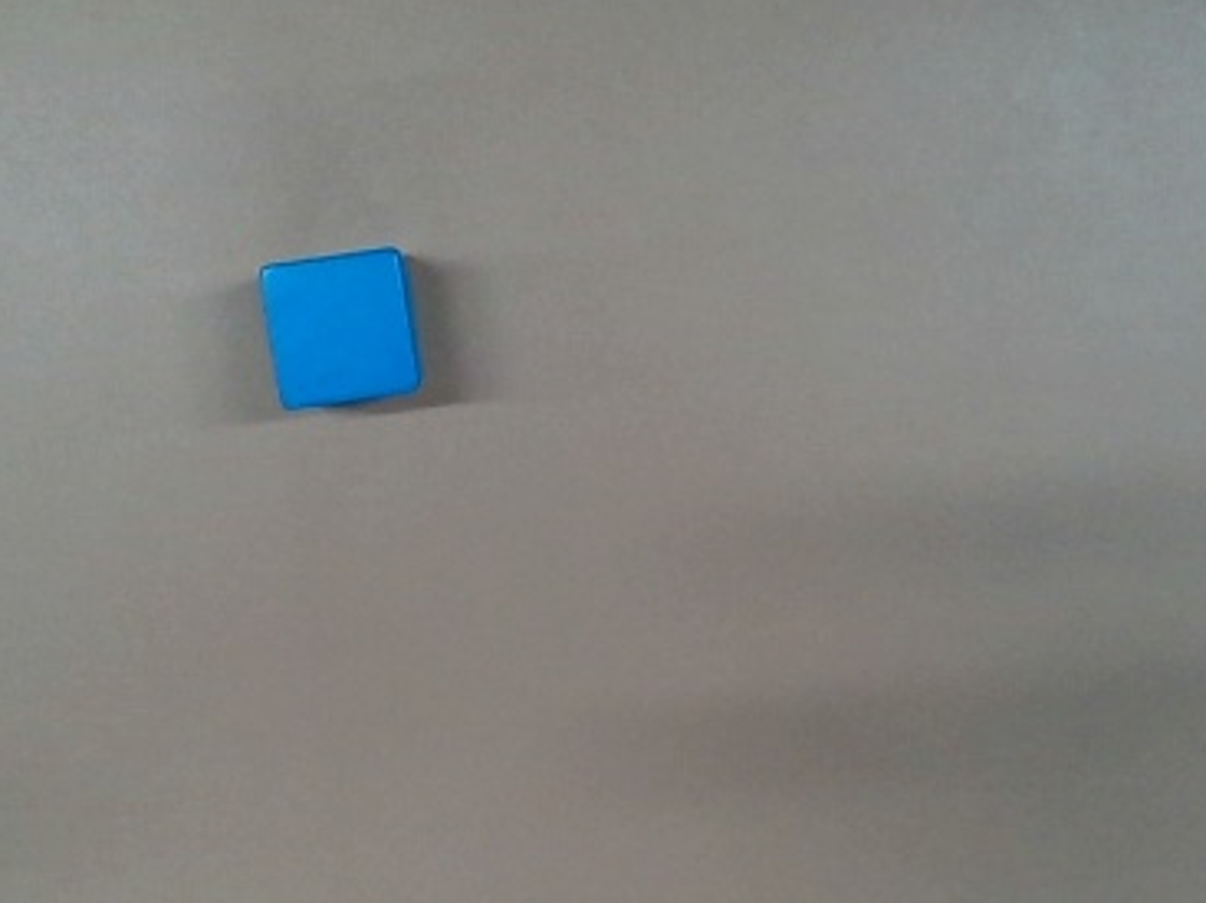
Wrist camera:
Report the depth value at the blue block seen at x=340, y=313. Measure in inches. The depth is 17.1 inches.
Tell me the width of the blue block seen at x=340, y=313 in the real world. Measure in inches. 1.9 inches, roughly.
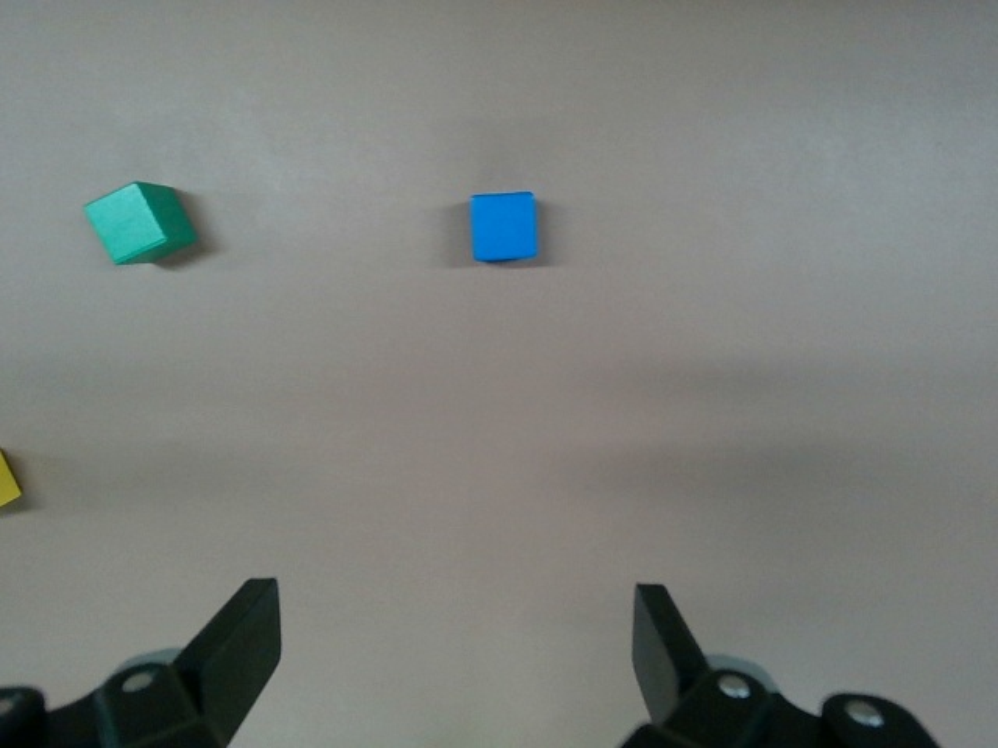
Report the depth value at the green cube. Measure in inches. The depth is 17.9 inches.
